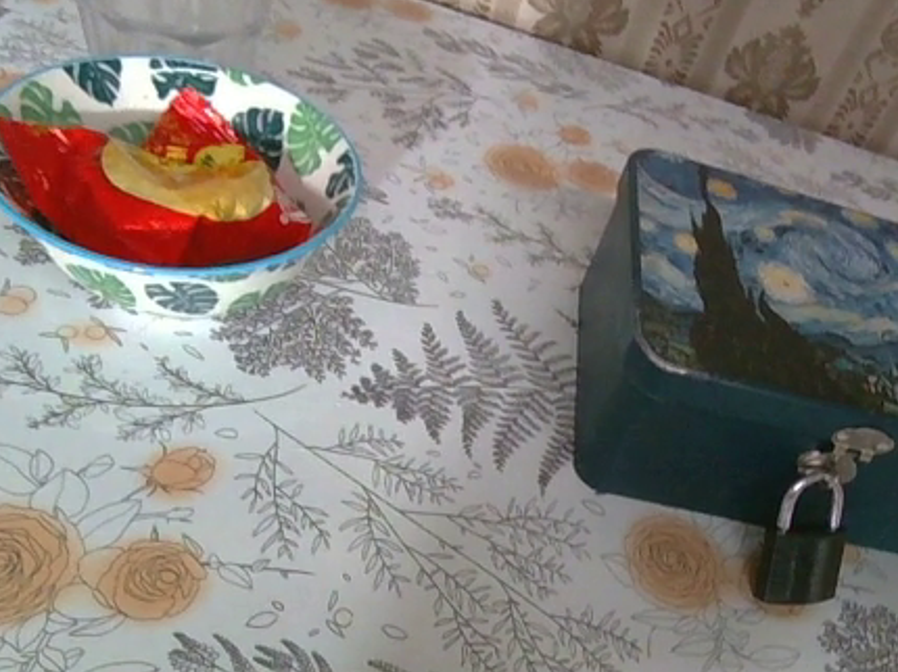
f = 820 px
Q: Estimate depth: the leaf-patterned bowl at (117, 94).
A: That's 30.5cm.
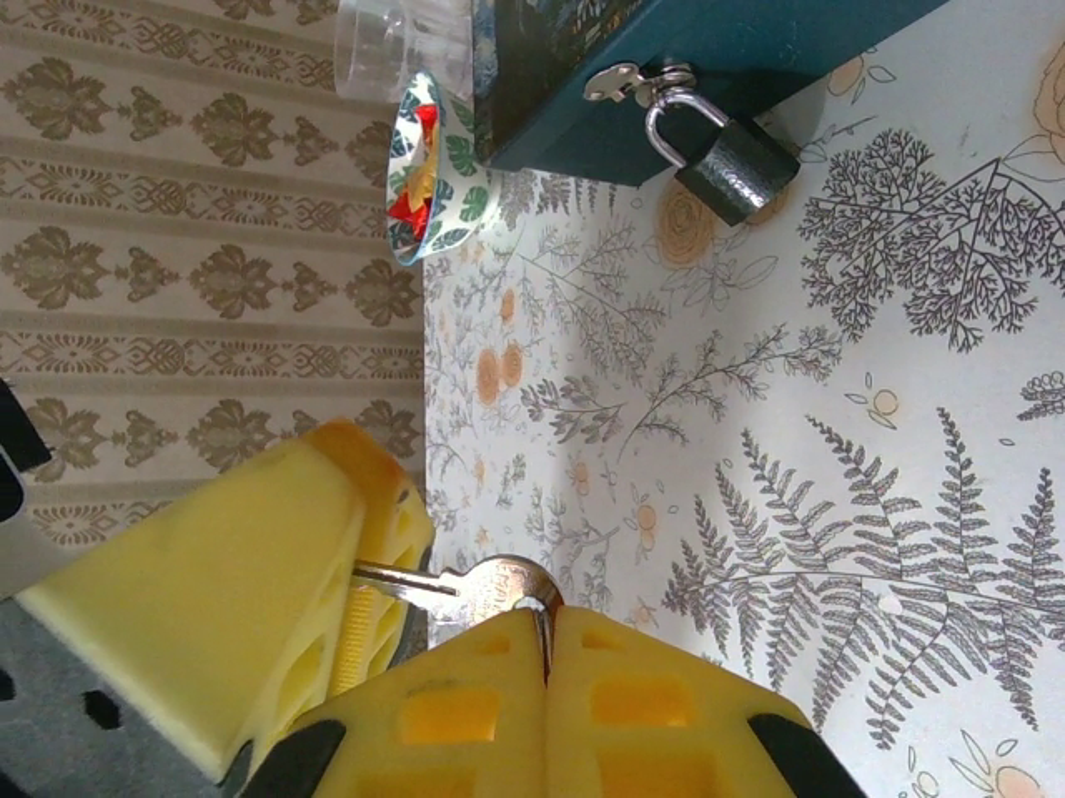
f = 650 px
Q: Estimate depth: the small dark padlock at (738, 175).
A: That's 21.1cm.
